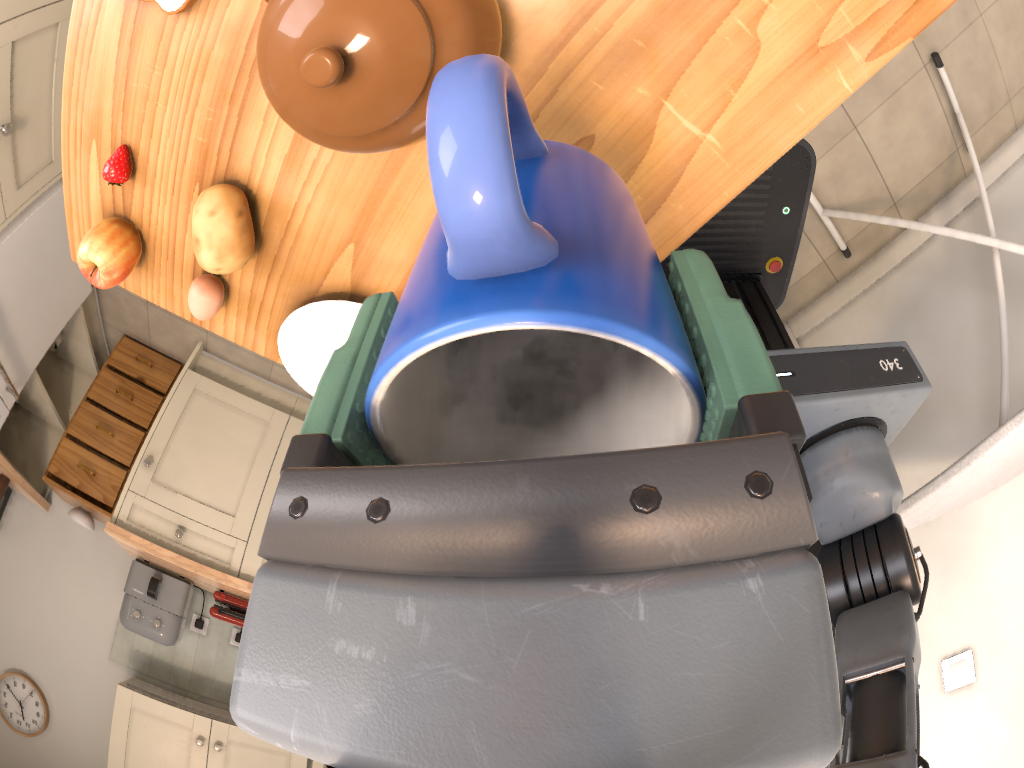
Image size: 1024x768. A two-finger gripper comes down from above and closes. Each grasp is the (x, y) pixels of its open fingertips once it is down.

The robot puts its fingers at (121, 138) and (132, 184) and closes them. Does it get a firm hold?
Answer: Yes

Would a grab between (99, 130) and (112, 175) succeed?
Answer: No

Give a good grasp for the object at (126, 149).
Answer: [[115, 130], [131, 192]]

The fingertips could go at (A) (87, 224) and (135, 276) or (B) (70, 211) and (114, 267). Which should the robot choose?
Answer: A

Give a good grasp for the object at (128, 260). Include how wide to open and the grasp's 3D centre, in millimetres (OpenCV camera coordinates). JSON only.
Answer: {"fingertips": [[88, 222], [133, 279]], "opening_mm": 90, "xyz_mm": [-441, -146, 320]}

